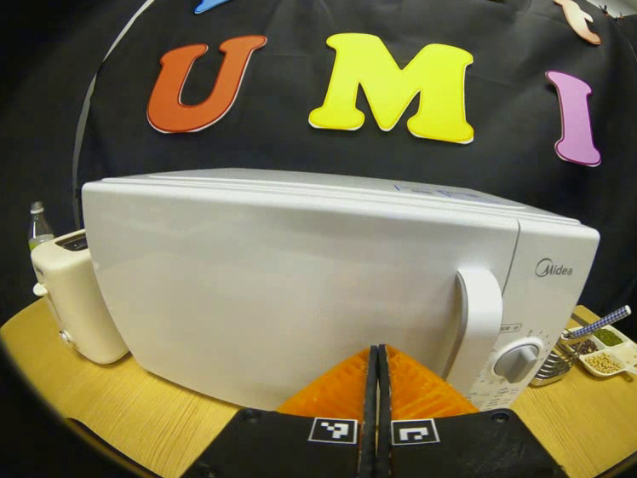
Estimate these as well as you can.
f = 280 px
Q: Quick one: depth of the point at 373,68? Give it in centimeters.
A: 46.1 centimeters
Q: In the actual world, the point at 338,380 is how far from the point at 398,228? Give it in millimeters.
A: 84 millimeters
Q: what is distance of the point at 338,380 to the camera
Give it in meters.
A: 0.108 meters
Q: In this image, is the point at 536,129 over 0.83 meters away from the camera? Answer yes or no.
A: No
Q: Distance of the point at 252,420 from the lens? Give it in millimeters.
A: 71 millimeters
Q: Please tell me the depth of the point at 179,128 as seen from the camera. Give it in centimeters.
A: 52.3 centimeters
